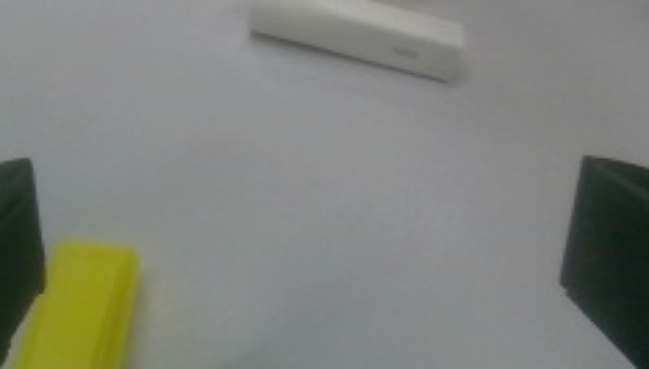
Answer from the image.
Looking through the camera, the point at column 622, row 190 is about 0.087 meters away.
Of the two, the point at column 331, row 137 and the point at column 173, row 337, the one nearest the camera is the point at column 173, row 337.
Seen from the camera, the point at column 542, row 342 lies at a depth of 0.184 meters.
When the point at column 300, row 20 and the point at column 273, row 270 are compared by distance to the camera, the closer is the point at column 273, row 270.
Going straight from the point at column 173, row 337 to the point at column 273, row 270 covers 0.036 meters.
